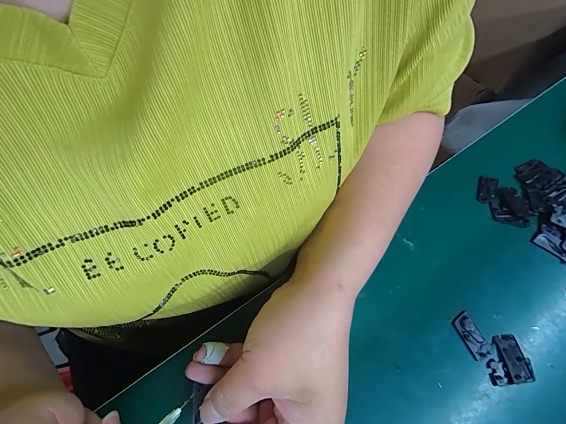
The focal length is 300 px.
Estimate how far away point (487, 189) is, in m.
0.307
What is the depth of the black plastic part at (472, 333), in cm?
24.5
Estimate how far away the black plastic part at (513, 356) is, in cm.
23.8
